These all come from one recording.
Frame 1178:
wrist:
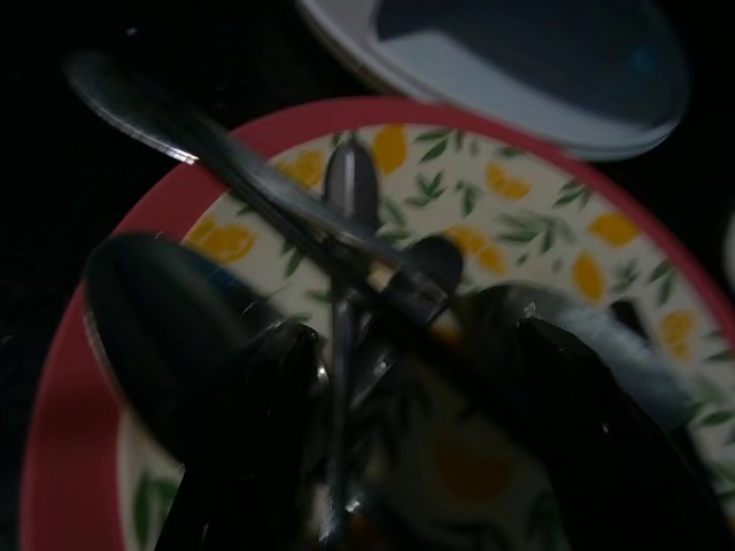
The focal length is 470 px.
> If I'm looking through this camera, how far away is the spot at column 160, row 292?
104 millimeters.
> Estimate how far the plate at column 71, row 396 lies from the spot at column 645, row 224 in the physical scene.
195 millimeters.
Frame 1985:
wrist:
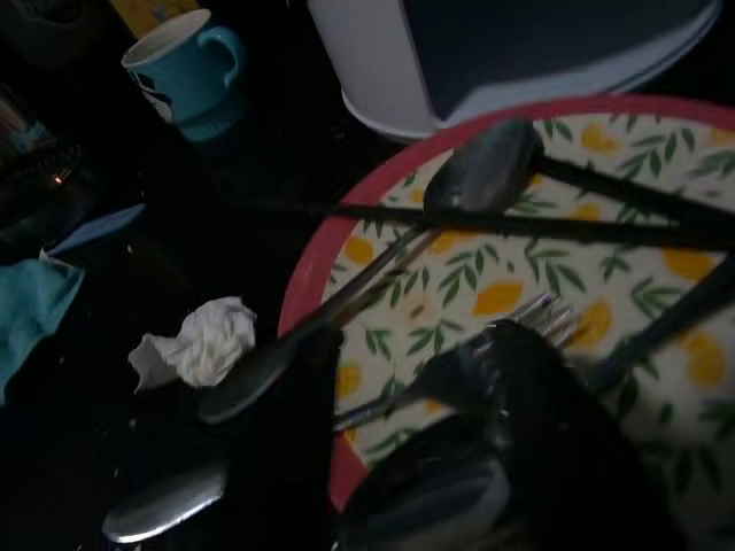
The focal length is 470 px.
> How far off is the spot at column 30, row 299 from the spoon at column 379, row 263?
274 millimeters.
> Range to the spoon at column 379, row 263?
217 millimeters.
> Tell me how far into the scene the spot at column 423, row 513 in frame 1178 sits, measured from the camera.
117 millimeters.
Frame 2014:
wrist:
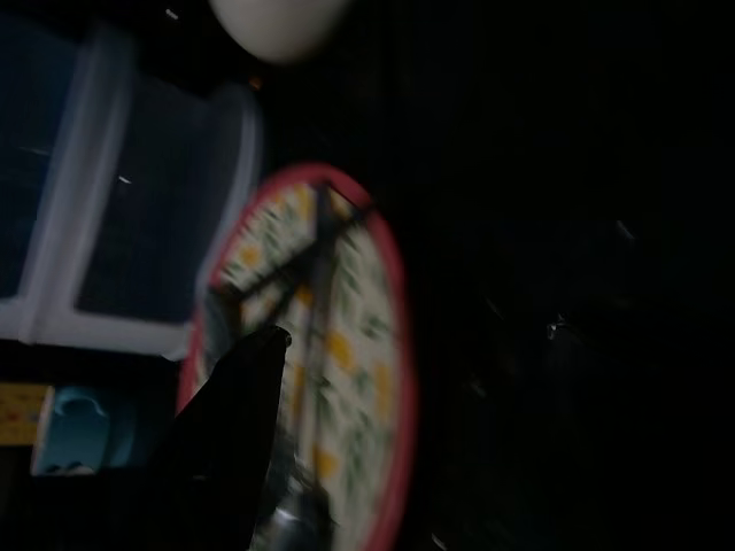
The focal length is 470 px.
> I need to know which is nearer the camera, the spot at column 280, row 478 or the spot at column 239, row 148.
The spot at column 280, row 478.
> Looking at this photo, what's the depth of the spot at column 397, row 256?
160 millimeters.
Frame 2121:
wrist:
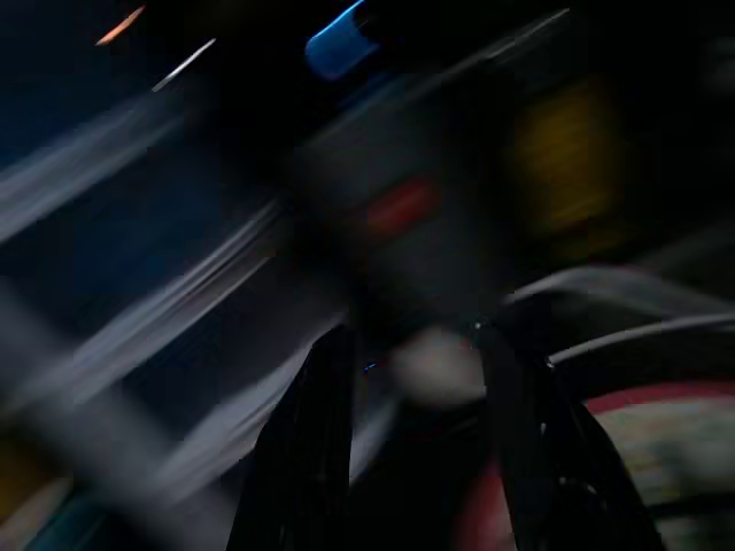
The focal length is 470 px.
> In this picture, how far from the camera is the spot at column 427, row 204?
390 millimeters.
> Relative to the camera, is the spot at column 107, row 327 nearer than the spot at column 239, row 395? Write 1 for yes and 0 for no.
1
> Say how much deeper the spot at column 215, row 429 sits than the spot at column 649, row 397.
70 millimeters.
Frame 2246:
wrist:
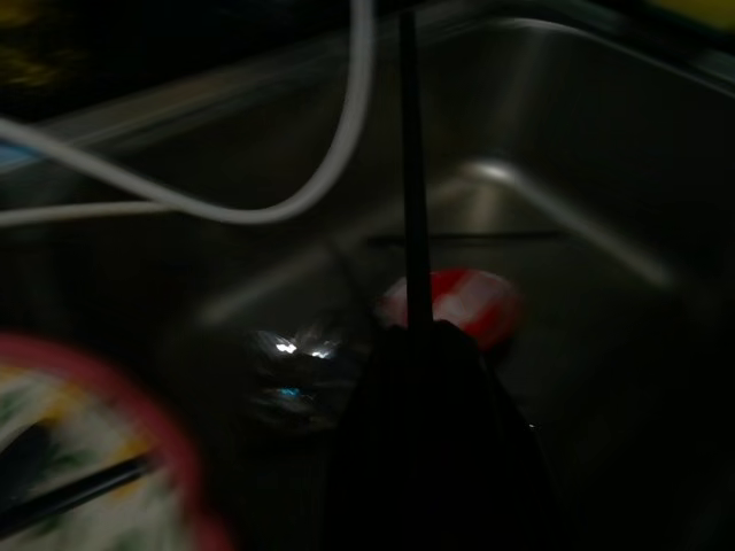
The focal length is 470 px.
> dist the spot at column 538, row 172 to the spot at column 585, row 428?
282 millimeters.
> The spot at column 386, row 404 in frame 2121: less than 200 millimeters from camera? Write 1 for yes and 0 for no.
0
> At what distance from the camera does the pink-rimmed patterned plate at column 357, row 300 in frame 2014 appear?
184 millimeters.
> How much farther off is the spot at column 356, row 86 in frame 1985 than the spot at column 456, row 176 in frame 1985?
62 millimeters.
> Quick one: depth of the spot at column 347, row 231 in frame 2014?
192 millimeters.
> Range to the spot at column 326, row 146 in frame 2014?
251 millimeters.
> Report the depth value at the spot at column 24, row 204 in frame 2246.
258 millimeters.
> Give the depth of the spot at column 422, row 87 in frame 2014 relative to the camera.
192 millimeters.
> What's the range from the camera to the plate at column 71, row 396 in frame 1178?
98 millimeters.
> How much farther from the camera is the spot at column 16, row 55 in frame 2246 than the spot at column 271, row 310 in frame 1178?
153 millimeters.
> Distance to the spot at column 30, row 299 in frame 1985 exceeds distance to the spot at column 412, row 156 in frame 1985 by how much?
75 millimeters.
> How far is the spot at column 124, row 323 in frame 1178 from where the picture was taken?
98 millimeters.
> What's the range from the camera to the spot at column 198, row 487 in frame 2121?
326 millimeters.
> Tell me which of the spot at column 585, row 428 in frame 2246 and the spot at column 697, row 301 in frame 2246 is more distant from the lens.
The spot at column 697, row 301 in frame 2246.
